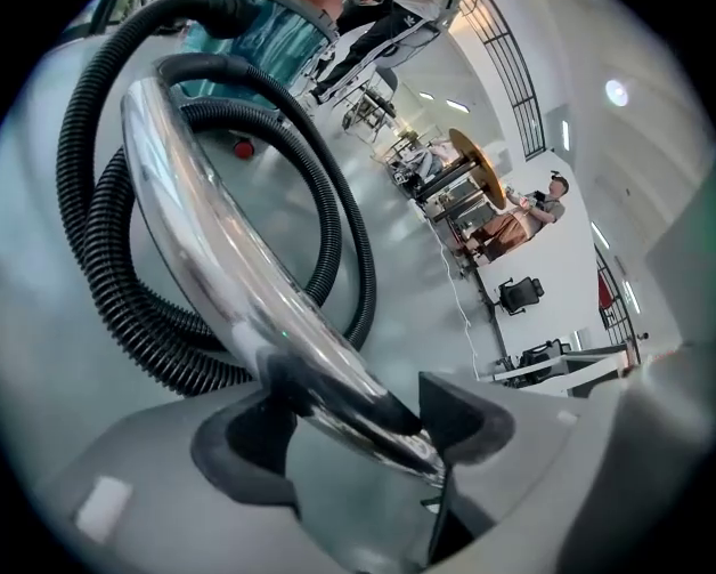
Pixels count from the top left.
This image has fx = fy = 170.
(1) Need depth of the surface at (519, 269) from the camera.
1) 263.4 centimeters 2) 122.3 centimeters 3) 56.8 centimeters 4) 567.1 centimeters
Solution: 1
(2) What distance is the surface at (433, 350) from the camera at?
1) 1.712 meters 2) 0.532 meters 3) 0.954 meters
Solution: 2
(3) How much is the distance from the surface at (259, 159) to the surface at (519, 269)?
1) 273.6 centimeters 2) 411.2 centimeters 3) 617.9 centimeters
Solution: 2
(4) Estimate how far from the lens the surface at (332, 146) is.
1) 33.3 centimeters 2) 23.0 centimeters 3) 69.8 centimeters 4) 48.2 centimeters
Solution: 3
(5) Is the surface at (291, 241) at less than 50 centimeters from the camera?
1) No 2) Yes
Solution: 2
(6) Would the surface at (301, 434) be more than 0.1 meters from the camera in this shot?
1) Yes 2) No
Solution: 1
